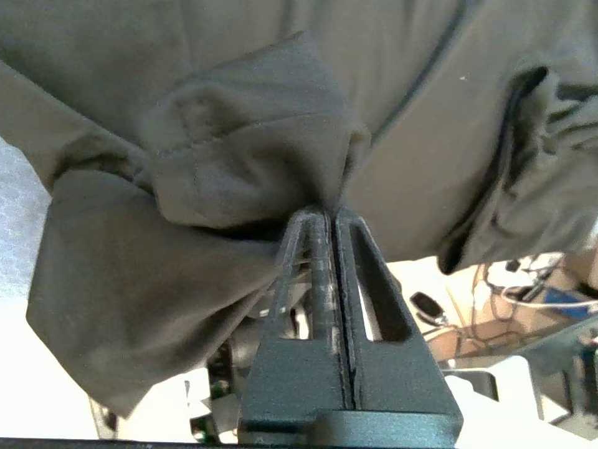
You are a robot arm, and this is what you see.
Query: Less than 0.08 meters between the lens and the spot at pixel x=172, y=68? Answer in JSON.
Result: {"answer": false}
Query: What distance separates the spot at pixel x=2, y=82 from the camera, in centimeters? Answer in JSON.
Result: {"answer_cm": 15.1}
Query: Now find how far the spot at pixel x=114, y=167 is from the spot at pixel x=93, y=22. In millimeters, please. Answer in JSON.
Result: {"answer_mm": 59}
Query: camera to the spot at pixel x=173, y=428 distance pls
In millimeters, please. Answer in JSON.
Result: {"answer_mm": 620}
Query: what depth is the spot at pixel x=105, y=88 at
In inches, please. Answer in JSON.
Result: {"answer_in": 6.8}
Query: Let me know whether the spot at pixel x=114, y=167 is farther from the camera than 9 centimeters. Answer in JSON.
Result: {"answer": true}
